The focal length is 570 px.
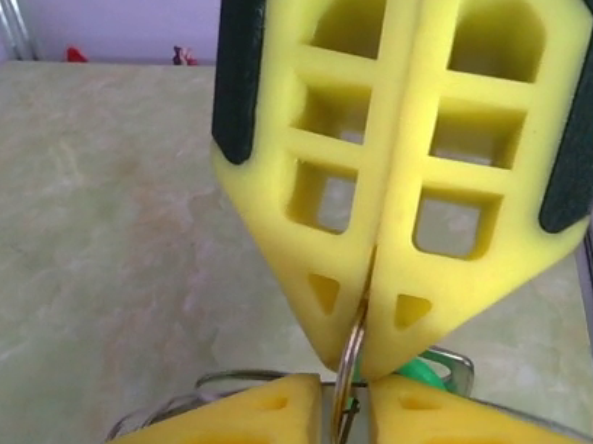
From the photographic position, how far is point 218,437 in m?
0.074

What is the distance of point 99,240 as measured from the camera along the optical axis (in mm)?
443

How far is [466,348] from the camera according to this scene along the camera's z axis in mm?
323

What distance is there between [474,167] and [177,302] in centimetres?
33.1

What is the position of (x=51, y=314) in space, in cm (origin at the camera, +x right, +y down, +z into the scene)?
(-15.8, 5.9, 38.4)

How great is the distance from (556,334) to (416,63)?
0.992 ft

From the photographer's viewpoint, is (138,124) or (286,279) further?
(138,124)

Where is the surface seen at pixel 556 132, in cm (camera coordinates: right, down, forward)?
(3.1, -1.1, 6.6)

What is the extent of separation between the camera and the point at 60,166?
0.544 metres

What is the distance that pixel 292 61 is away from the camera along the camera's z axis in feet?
0.238

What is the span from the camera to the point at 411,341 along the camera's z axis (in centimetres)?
8.0

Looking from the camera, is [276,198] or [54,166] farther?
[54,166]

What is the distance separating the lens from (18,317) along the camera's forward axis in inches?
15.16

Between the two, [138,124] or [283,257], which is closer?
[283,257]

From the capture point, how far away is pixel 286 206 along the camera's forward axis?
8.0 centimetres

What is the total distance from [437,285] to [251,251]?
1.125ft

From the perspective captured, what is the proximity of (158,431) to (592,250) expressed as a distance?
1.234ft

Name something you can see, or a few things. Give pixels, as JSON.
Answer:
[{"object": "keyring", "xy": [350, 367]}, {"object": "keys", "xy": [418, 370]}]
